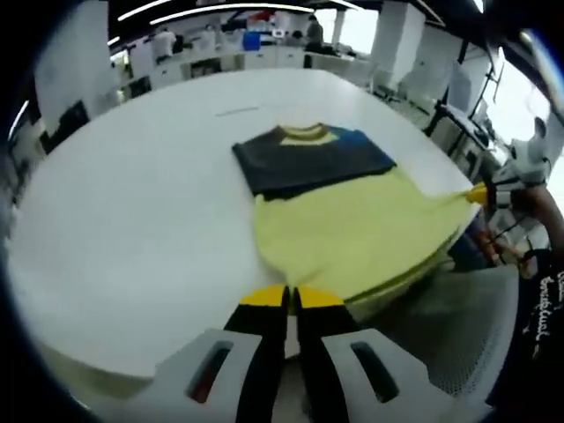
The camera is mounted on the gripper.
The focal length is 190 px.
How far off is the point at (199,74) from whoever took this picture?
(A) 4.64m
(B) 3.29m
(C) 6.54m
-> B
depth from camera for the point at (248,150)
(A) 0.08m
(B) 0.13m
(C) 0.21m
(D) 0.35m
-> D
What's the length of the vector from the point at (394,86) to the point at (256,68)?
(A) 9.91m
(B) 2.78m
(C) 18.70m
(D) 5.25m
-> B
